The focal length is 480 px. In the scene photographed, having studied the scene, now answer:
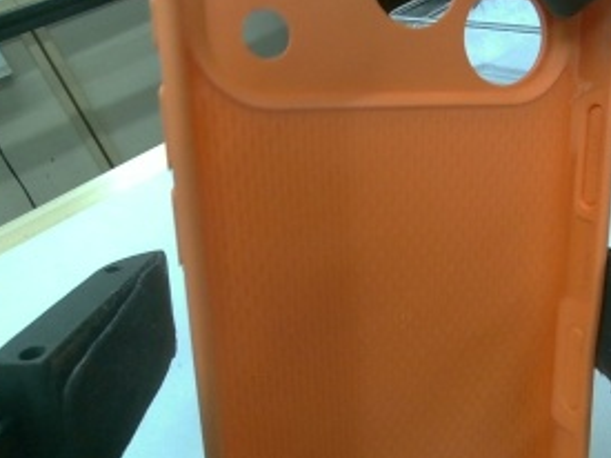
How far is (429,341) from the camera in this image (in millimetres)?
81

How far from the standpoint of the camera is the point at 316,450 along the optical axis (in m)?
0.083

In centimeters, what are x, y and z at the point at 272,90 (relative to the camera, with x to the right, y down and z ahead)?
(-0.5, -2.1, 7.4)

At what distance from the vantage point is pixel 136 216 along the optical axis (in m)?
0.342

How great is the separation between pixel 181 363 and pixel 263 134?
17.7 centimetres

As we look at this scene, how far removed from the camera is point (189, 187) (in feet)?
0.244

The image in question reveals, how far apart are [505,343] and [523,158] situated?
0.105ft

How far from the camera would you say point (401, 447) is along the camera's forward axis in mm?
83

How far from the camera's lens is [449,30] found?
74 millimetres

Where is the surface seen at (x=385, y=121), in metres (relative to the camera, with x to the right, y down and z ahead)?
(0.013, -0.017, 0.076)

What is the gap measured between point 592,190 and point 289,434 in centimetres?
6.5

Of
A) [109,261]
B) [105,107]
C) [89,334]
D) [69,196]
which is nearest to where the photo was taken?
[89,334]

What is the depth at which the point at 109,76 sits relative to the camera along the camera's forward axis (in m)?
1.370

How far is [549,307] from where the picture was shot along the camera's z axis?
82mm

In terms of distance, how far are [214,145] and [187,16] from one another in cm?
1.9

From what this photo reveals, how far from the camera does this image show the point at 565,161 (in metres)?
0.080

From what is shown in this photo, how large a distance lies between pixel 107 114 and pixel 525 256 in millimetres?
1485

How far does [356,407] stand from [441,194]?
0.129 ft

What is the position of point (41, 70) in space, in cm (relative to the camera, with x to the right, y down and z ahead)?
(-67.0, -40.3, 125.9)

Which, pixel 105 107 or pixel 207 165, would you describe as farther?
pixel 105 107

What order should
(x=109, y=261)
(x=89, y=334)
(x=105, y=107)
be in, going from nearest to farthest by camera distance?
1. (x=89, y=334)
2. (x=109, y=261)
3. (x=105, y=107)

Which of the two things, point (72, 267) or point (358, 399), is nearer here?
point (358, 399)

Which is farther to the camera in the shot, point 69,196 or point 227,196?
point 69,196
